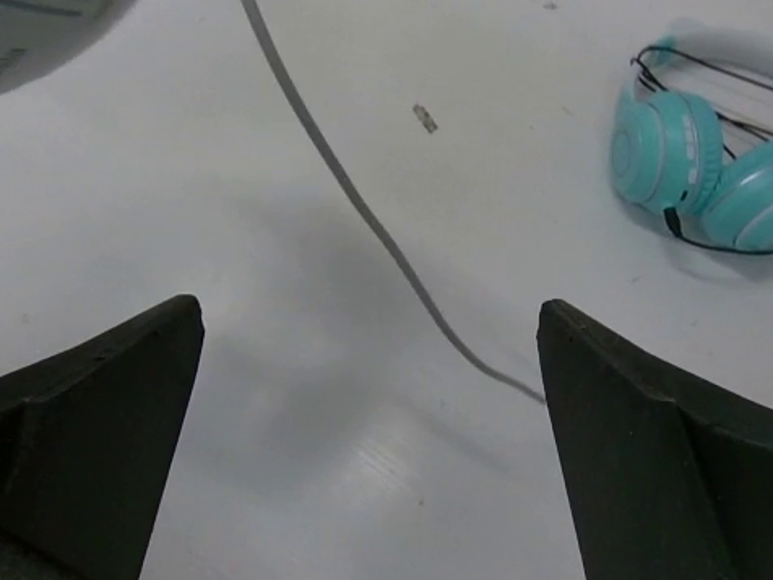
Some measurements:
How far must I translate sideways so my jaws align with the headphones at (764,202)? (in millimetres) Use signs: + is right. +236
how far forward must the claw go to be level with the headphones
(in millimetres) 187
